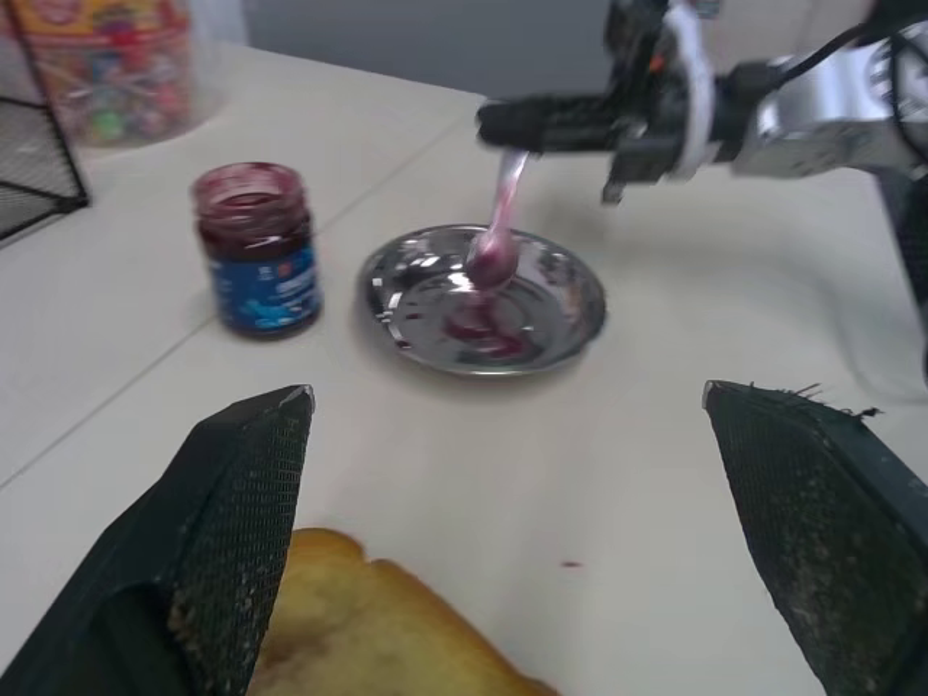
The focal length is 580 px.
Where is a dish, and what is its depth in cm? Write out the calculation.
Location: (573, 311)
Edge pixels: (363, 300), (605, 300)
Size in pixels = 605 - 363 = 242 px
True size: about 13.5 cm
Distance from the camera = focal length * true size / size in pixels = 580 * 13.5 / 242 = 32.4 cm
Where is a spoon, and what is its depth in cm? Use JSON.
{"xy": [499, 231], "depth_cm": 35.3}
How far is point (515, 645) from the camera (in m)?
0.206
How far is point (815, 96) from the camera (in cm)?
28.7
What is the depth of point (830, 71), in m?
0.285
